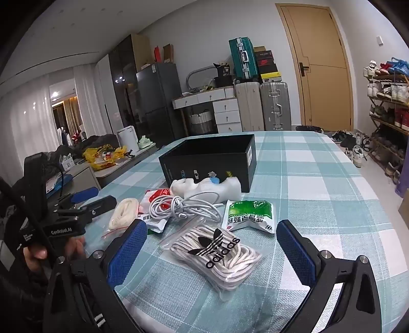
Please compute the straight-line distance between the green packet at (250, 215) and the open black box at (212, 159). No need to be exact. Don't use digits.
=> Twelve centimetres
Need to know how long the green packet at (250, 215) is before moving on. No need to be exact. Don't use digits.
=> Seven centimetres
camera to the open black box at (212, 159) distance pls
No need to be exact. Don't use digits.
=> Twenty-six centimetres
